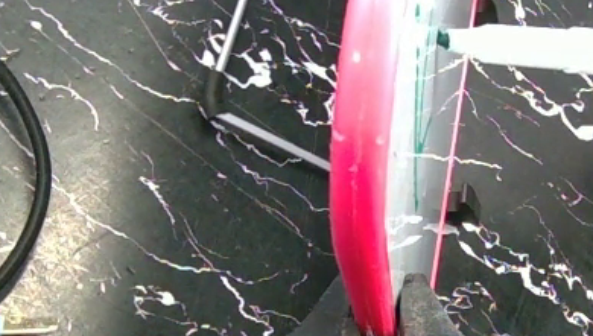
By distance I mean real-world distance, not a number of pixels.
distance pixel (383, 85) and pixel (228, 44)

28.2 centimeters

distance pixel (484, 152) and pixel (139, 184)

22.1 centimeters

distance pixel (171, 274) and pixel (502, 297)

20.1 centimeters

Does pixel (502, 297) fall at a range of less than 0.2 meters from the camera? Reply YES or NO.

NO

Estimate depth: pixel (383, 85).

9.2 centimeters

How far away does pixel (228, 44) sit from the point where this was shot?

36.5 centimeters

